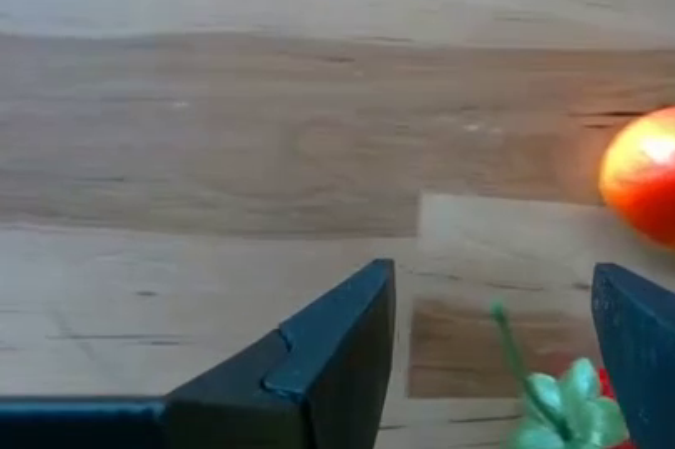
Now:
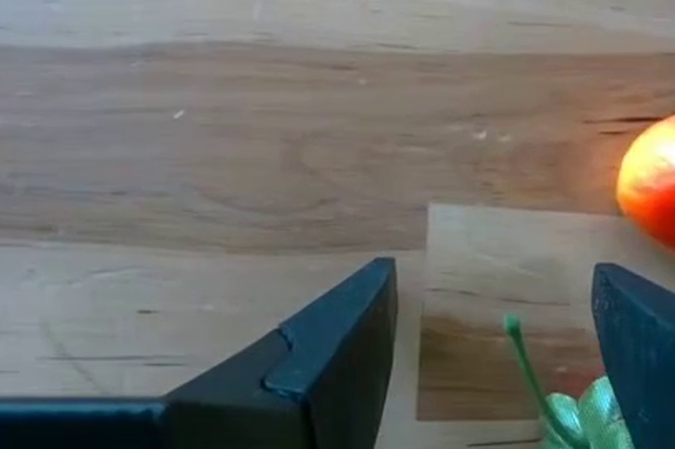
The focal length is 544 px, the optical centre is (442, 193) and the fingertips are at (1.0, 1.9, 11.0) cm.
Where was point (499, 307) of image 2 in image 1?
[484, 291]
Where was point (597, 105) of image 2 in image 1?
[584, 100]
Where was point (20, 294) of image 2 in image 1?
[27, 276]
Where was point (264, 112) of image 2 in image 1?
[262, 102]
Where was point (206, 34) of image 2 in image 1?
[205, 25]
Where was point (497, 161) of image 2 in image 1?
[487, 152]
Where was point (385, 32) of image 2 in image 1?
[380, 25]
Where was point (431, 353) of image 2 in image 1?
[421, 334]
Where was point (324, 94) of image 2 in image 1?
[321, 85]
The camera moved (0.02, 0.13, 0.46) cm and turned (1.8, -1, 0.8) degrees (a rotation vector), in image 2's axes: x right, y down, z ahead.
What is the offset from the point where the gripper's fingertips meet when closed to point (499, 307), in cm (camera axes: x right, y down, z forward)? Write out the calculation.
Same point in image 1: (484, 291)
Lens distortion: small
Without the rotation = (484, 291) rotated by (-1.8, 1, -0.8) degrees = (495, 308)
Parallax in x = 495 - 499 = -4 px, too small to triangulate
Estimated depth ≈ 11.3 cm
Right of the camera = (x - centre x) * depth / focal length = (499 - 442) * 11.3 / 544 = 1.2 cm
Down from the camera = (y - centre y) * depth / focal length = (307 - 193) * 11.3 / 544 = 2.4 cm
Offset = (right, down, depth) - fingertips = (1.2, 2.4, 11.3) - (1.0, 1.9, 11.0) = (0.2, 0.5, 0.3) cm
Between the fingers? yes
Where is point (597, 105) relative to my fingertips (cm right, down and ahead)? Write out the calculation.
Same point in image 1: (584, 100)
Lens distortion: small, but the point shifts too little to triangulate reliably
Estimated depth ≈ 12.1 cm
Right of the camera = (x - centre x) * depth / focal length = (597 - 442) * 12.1 / 544 = 3.4 cm
Down from the camera = (y - centre y) * depth / focal length = (105 - 193) * 12.1 / 544 = -2.0 cm
Offset = (right, down, depth) - fingertips = (3.4, -2.0, 12.1) - (1.0, 1.9, 11.0) = (2.4, -3.9, 1.1) cm
Between the fingers? no
